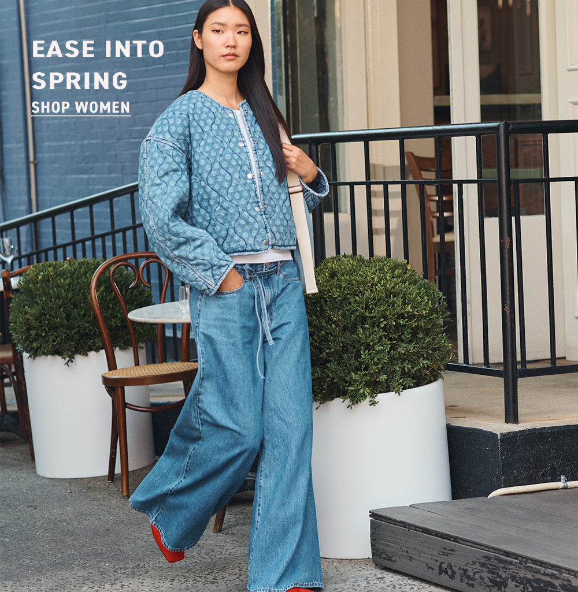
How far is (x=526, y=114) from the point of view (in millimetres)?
7707

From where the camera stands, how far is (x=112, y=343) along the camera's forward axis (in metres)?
7.29

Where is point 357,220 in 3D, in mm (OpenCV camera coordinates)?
(398, -440, 8844)

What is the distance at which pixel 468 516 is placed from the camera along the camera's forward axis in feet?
15.1

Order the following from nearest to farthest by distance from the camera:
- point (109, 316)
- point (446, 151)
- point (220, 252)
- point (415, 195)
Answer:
point (220, 252) → point (109, 316) → point (415, 195) → point (446, 151)

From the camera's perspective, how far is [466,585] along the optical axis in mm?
4362

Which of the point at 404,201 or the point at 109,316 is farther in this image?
the point at 109,316

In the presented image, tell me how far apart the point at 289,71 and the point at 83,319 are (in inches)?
114

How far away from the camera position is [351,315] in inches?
193

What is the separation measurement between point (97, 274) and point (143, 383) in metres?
0.82

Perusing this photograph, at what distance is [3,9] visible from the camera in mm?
12400

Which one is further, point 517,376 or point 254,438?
point 517,376

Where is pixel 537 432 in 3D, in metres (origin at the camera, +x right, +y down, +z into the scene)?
(0.85, 0.47, 5.20)

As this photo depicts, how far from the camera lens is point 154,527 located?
4.58 m

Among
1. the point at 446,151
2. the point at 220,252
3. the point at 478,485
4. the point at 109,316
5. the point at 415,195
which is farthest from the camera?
the point at 446,151

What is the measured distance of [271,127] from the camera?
4428 mm

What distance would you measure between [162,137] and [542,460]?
6.22 feet

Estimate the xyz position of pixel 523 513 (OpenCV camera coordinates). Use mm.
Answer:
(710, 657, 4600)

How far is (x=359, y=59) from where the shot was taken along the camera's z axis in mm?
8897

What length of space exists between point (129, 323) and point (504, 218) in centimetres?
249

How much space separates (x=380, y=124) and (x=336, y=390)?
4239mm

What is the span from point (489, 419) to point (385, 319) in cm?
79

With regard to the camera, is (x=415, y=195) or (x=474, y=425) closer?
(x=474, y=425)
